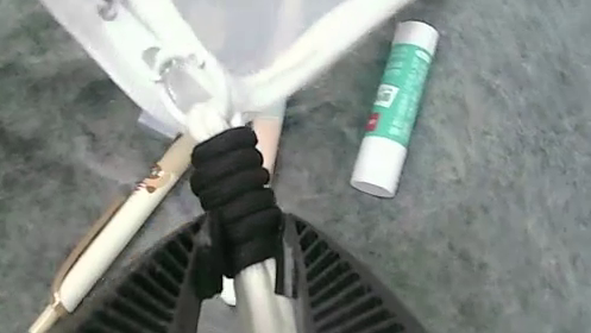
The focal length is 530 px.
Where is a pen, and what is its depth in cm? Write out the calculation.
Pixel: (113, 245)
Edges: (95, 224), (124, 248)
Size in pixels = √((124 − 95)² + (248 − 224)²) = 38 px
Real size ≈ 1.4 cm
Depth = focal length × real size ÷ size in pixels = 530 × 1.4 ÷ 38 = 19.5 cm
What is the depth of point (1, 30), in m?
0.23
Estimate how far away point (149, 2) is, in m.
0.14
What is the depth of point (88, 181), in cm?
22.0
